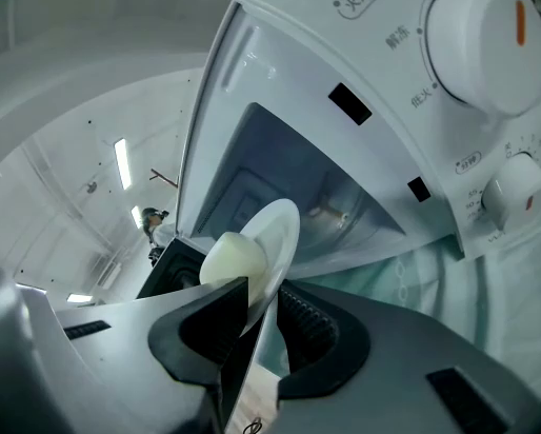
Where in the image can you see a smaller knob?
(514, 194)

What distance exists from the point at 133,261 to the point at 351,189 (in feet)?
18.96

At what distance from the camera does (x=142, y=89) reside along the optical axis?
196.8 centimetres

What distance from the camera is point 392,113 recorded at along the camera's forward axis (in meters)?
0.06

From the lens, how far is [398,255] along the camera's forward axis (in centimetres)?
16.7

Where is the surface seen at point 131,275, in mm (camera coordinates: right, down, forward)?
(-4053, 1831, 3665)

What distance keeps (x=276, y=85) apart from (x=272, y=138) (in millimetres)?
320

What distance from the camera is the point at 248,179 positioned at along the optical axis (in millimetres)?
452

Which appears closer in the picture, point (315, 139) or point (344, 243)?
point (315, 139)

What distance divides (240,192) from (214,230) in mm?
141

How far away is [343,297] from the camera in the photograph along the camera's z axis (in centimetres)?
7.6

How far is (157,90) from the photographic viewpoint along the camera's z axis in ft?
7.51

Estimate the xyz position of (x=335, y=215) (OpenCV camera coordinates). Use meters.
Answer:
(0.103, -0.001, 0.244)

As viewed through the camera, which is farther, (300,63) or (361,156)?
(361,156)

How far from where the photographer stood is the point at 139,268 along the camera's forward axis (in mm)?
3816

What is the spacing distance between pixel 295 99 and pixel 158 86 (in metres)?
4.17

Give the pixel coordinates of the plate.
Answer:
[280, 231]

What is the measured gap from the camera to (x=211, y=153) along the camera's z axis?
0.383 ft

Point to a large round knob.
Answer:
(477, 28)

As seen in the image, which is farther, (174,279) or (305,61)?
(174,279)
